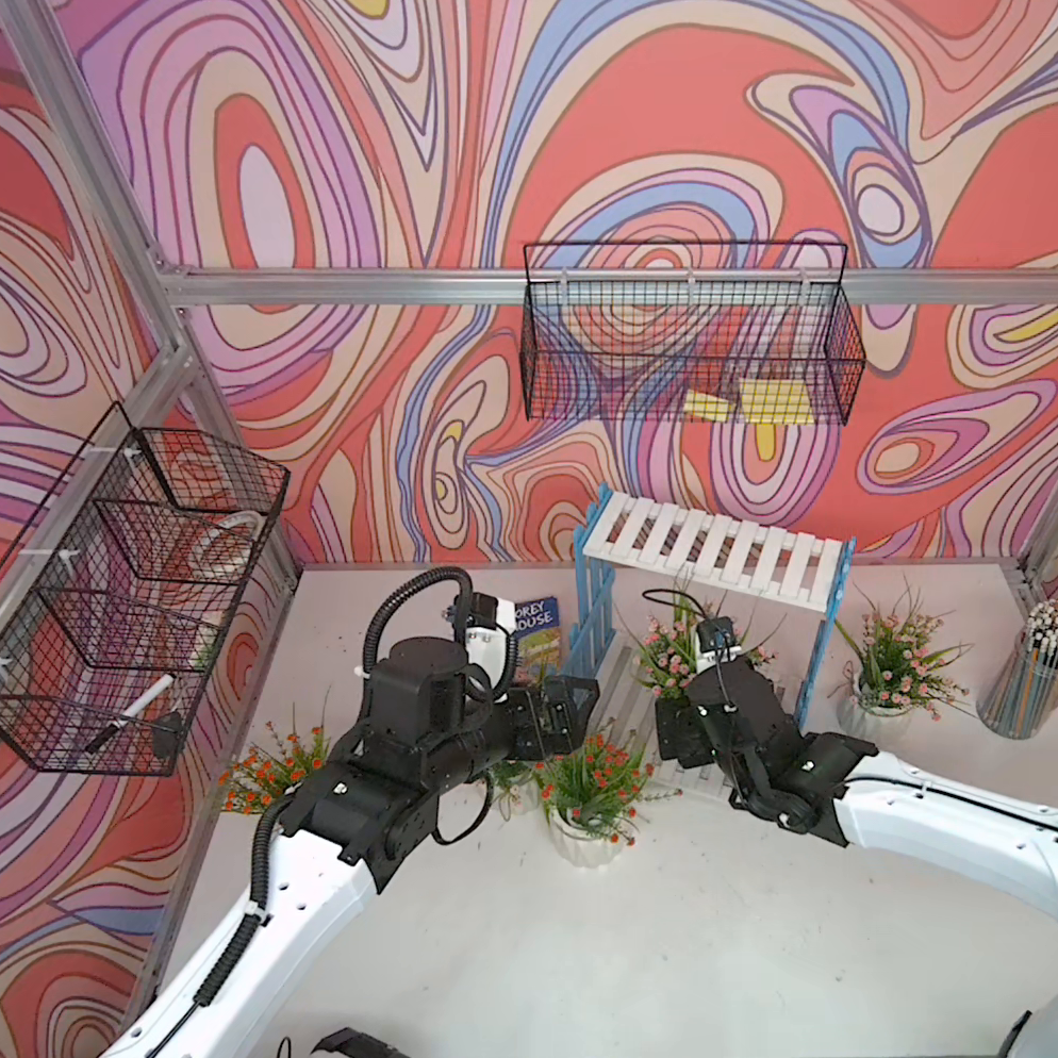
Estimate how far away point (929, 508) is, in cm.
120.2
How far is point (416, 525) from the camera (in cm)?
121.0
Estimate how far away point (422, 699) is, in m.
0.538
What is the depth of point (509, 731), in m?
0.651
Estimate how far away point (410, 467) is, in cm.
113.2
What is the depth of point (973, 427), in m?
1.093
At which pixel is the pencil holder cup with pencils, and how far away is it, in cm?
(1051, 642), 90.3 cm
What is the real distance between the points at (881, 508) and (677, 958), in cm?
73.3
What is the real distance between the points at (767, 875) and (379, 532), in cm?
76.8
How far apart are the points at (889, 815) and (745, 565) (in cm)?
35.9
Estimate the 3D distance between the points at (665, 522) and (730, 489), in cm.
31.1
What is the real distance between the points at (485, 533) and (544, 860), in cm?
53.8
